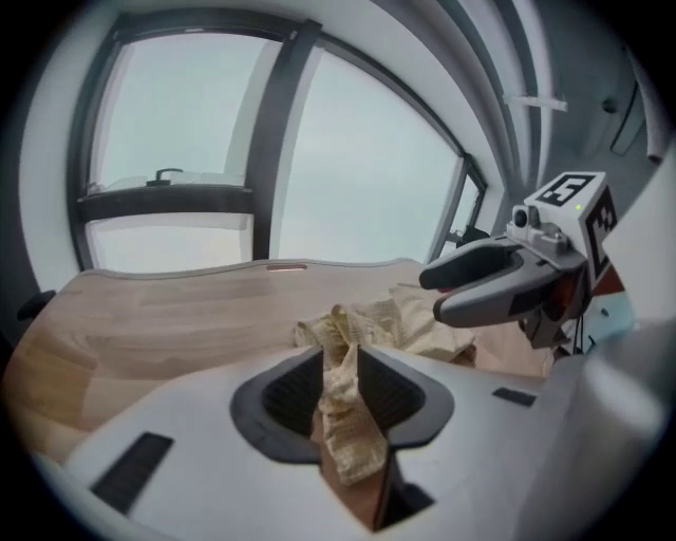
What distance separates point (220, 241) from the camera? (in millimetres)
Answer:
602 millimetres.
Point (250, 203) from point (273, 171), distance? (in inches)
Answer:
5.9 inches.
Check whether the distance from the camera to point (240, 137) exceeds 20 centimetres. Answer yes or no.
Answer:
Yes.
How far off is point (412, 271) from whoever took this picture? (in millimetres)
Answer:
651 millimetres.
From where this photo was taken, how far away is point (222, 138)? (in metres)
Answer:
0.445 metres.
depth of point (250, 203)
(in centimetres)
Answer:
55.3 centimetres.
